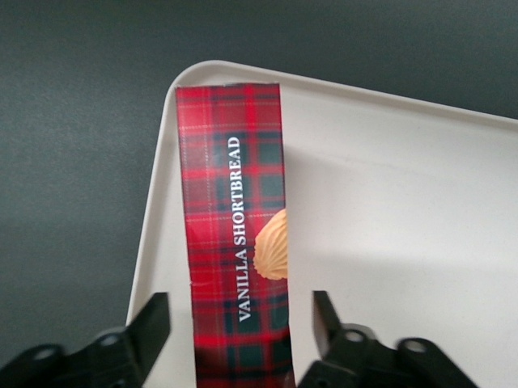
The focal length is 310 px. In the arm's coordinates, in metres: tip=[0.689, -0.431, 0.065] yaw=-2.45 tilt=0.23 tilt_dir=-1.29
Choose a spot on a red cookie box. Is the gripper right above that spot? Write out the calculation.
Red cookie box: pixel (231, 162)
Spot straight below the gripper: (237, 298)
Offset right in the picture ≈ -0.003 m
Offset up in the picture ≈ 0.064 m
Picture right, in the arm's axes = (cos(yaw), sin(yaw)) = (cos(-2.45), sin(-2.45)) = (-0.770, -0.638)
Picture up, in the arm's axes = (-sin(yaw), cos(yaw)) = (0.638, -0.770)
Move = offset right * picture right + offset up * picture up = -0.003 * (-0.770, -0.638) + 0.064 * (0.638, -0.770) = (0.043, -0.047) m
New position = tip + move = (0.689, -0.431) + (0.043, -0.047) = (0.732, -0.478) m
Distance to move = sqrt(0.043^2 + (-0.047)^2) = 0.064 m
Lined up (within 0.02 m)? 0.064 >= 0.02, so no
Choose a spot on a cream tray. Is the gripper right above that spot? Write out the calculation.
Cream tray: pixel (388, 202)
Spot straight below the gripper: (237, 298)
Offset right in the picture ≈ 0.112 m
Offset up in the picture ≈ 0.052 m
Picture right, in the arm's axes = (cos(yaw), sin(yaw)) = (cos(-2.45), sin(-2.45)) = (-0.770, -0.638)
Picture up, in the arm's axes = (-sin(yaw), cos(yaw)) = (0.638, -0.770)
Move = offset right * picture right + offset up * picture up = 0.112 * (-0.770, -0.638) + 0.052 * (0.638, -0.770) = (-0.053, -0.111) m
New position = tip + move = (0.689, -0.431) + (-0.053, -0.111) = (0.636, -0.542) m
Distance to move = sqrt((-0.053)^2 + (-0.111)^2) = 0.123 m
Lined up (within 0.02 m)? 0.123 >= 0.02, so no
